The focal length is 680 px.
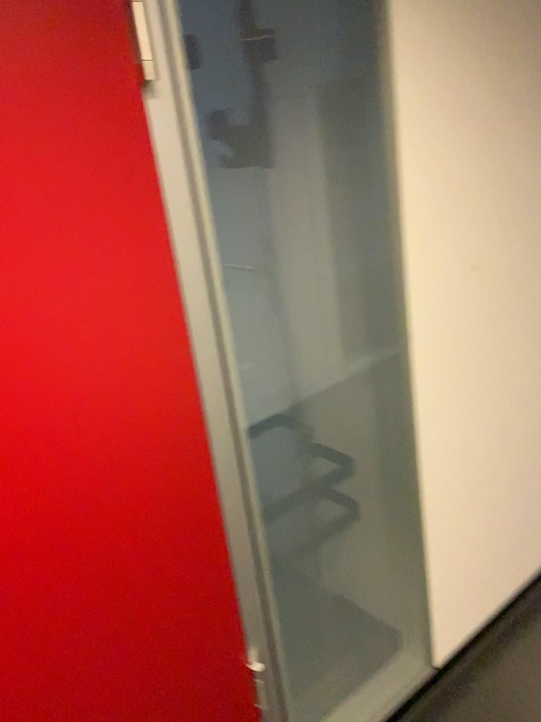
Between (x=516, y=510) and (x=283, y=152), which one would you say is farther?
(x=516, y=510)

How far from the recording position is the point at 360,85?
1258mm

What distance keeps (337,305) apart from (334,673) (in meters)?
0.82

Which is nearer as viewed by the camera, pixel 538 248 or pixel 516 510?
pixel 538 248

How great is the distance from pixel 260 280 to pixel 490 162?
668 mm

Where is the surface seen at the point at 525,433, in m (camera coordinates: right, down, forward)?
(0.71, 0.20, 1.90)

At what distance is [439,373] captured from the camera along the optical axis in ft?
5.12

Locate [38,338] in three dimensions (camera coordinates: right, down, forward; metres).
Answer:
(-0.31, -0.03, 0.89)

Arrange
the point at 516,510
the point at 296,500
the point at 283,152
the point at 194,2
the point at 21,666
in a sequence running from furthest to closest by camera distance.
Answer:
1. the point at 516,510
2. the point at 194,2
3. the point at 283,152
4. the point at 296,500
5. the point at 21,666

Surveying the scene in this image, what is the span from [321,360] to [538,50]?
894mm

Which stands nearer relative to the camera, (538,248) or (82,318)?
(82,318)

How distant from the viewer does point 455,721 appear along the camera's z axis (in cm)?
165

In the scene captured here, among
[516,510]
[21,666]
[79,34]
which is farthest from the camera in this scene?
[516,510]

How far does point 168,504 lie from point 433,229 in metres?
0.81

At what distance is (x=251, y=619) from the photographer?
1.29 meters

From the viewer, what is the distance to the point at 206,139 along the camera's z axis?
171cm

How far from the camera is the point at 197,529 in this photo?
1.12m

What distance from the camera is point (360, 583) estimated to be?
5.09 feet

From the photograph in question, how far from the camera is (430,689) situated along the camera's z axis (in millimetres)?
1748

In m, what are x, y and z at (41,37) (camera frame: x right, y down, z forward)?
(-0.28, -0.40, 0.83)

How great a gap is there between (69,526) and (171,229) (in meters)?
0.45

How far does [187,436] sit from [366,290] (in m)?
0.58

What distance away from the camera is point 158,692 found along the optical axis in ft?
3.79
